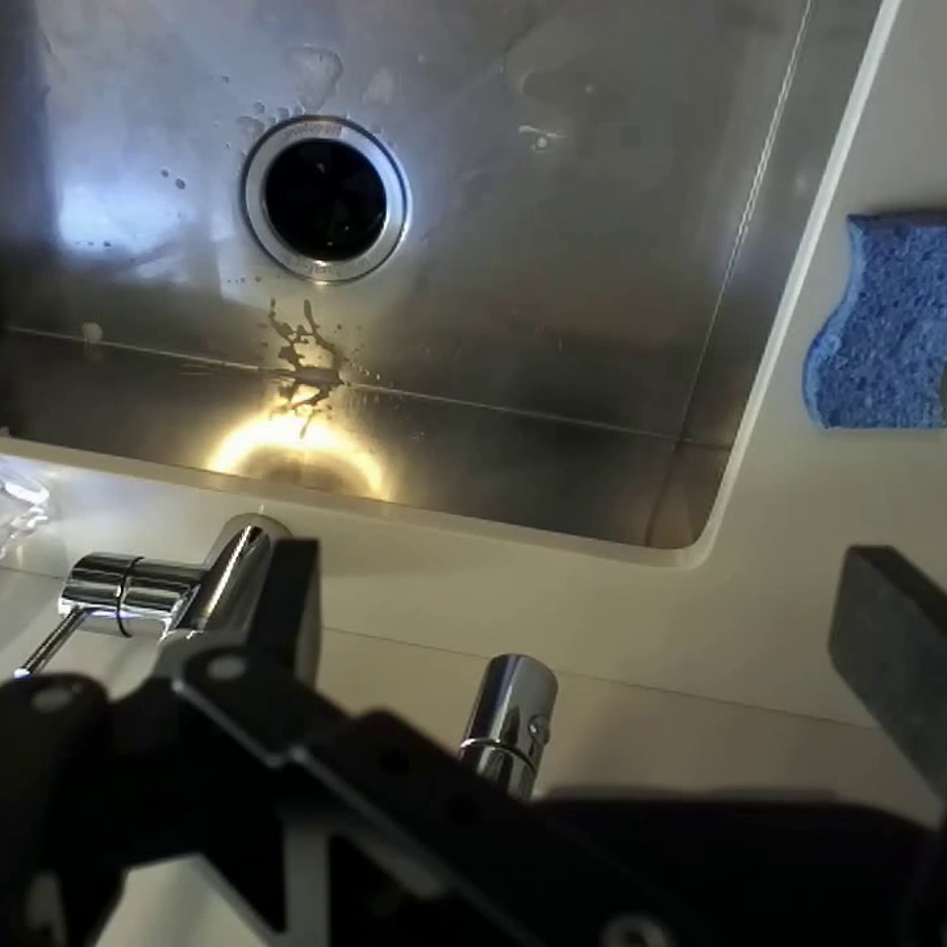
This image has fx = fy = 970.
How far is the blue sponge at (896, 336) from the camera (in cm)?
45.9
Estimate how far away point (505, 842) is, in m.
0.080
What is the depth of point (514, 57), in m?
0.602
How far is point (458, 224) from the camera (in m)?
0.670
